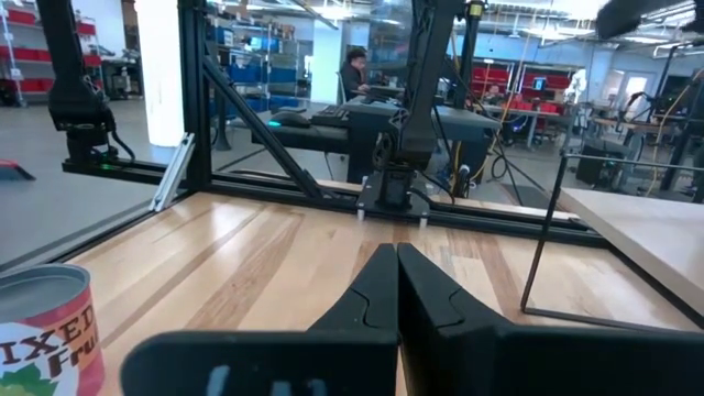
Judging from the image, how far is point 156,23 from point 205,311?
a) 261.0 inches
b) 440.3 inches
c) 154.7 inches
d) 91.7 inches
c
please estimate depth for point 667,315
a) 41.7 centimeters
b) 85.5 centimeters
a
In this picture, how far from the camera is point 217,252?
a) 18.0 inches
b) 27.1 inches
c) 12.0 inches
a
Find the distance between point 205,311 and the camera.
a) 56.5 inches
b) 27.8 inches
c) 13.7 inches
c
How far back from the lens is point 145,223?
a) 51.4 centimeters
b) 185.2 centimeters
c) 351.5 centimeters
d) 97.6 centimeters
a
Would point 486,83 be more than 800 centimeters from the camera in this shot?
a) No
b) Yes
a
